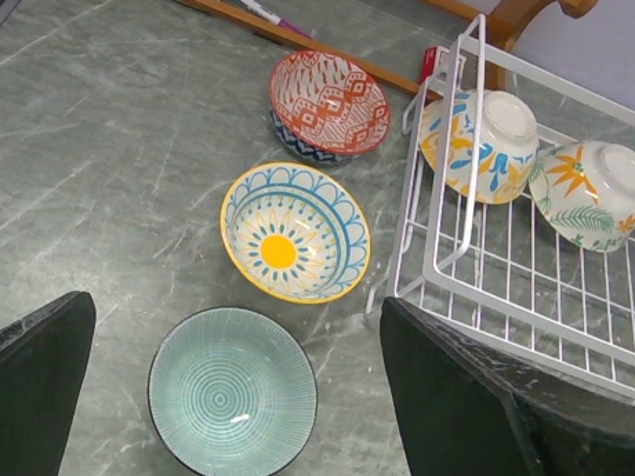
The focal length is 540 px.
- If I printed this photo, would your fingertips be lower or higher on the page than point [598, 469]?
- Higher.
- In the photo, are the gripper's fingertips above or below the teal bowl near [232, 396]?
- Above.
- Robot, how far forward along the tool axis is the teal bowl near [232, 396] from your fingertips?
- ~3.3 in.
